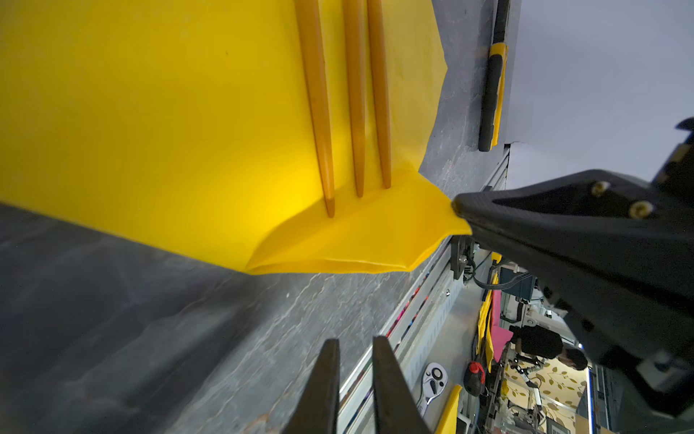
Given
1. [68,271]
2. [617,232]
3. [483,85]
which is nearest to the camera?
[68,271]

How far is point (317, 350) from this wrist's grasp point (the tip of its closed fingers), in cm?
5.3

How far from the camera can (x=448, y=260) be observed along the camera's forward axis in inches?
12.73

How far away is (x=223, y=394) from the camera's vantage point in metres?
0.10

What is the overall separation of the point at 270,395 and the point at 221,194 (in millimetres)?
94

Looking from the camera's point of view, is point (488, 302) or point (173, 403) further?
point (488, 302)

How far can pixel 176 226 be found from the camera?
0.07m

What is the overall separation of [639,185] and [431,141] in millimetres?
135

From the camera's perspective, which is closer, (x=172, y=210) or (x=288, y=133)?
(x=172, y=210)

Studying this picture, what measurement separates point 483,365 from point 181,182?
30.14 inches

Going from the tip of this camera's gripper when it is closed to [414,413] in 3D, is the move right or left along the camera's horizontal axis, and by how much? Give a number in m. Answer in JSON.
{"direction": "right", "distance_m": 0.016}

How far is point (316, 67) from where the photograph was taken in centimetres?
10.1

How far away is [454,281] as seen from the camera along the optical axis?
365 mm

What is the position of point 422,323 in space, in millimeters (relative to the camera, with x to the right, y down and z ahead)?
(81, 116, 278)

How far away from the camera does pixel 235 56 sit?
78mm

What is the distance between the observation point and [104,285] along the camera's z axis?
0.07m

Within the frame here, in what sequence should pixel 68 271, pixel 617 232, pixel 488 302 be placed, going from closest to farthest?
1. pixel 68 271
2. pixel 617 232
3. pixel 488 302

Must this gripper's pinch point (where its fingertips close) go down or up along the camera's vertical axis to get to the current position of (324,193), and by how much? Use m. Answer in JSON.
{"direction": "up", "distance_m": 0.060}

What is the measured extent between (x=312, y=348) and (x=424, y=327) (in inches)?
7.42

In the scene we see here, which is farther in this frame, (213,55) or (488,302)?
(488,302)

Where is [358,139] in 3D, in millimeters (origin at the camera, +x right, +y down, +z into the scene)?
(4, -37, 131)

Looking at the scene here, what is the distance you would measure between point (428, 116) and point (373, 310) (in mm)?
150

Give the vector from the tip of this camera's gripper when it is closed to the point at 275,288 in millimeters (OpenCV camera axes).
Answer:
(-33, -20, 15)

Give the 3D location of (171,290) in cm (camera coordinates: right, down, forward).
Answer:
(-5.7, 2.3, 7.7)

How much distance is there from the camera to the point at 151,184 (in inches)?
2.64

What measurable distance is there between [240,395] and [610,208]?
0.580ft

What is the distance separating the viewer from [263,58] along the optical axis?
0.280 ft
